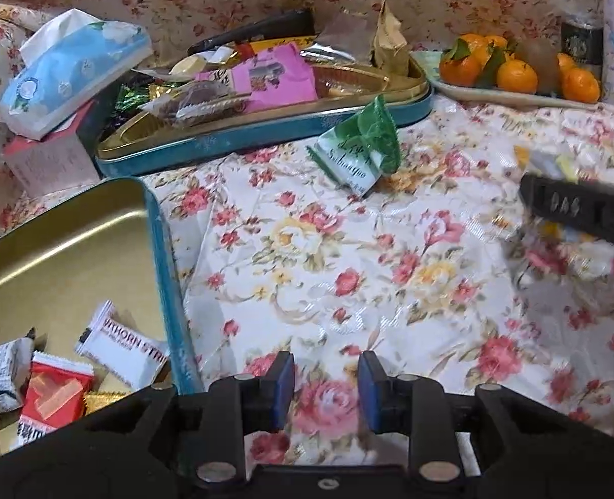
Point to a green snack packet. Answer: (361, 149)
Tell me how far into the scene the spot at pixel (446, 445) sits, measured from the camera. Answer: 64 millimeters
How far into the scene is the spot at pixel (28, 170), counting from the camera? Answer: 294 millimeters
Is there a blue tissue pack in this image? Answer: yes
